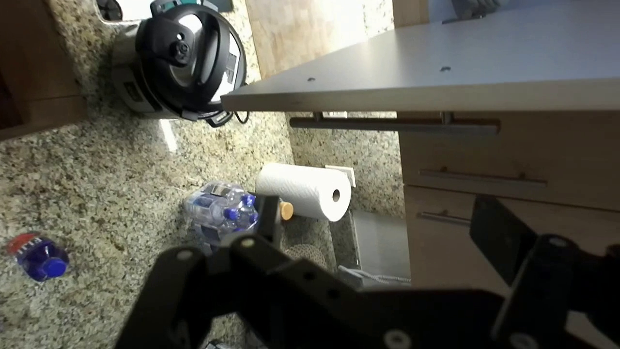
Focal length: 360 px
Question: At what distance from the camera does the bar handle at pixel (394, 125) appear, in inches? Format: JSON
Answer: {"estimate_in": 11.7}

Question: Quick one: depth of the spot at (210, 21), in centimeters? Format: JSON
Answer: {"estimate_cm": 71.3}

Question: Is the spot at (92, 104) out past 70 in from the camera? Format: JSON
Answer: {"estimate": false}

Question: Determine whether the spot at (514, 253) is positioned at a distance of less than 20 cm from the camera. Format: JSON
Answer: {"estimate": true}

